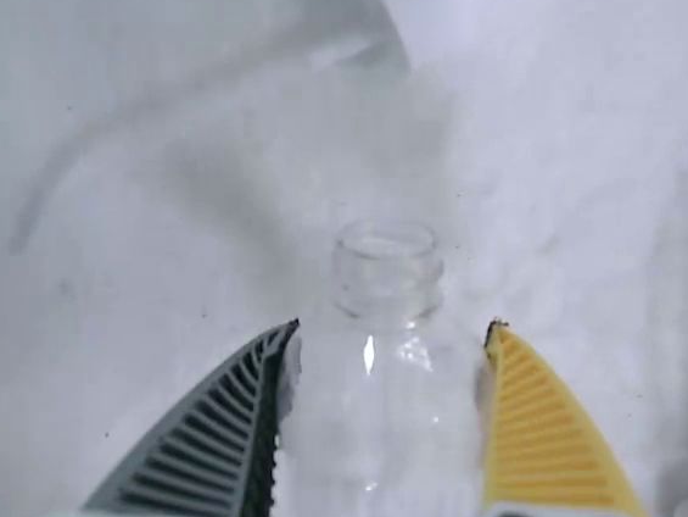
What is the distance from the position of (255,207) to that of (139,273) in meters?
0.035

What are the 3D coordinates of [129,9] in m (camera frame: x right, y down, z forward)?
(-0.050, -0.058, 0.131)

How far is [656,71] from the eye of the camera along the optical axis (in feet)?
0.456

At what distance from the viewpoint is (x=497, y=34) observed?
0.444ft

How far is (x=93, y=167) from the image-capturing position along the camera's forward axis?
13.9 cm

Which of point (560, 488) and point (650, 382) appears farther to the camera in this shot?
point (650, 382)

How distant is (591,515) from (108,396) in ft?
0.420

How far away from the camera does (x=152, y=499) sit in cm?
8.0

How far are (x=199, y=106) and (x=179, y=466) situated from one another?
3.41 inches

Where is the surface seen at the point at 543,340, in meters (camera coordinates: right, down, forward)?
(0.058, 0.024, 0.157)

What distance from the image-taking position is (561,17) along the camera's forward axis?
0.443 feet

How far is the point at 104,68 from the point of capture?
134 mm

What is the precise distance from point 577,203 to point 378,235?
55mm

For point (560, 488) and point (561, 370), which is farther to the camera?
point (561, 370)

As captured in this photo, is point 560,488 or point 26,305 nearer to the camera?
point 560,488

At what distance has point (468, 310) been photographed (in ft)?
0.504

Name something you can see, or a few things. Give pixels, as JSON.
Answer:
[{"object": "clear bottle", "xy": [385, 270]}]

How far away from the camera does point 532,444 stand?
0.091 metres
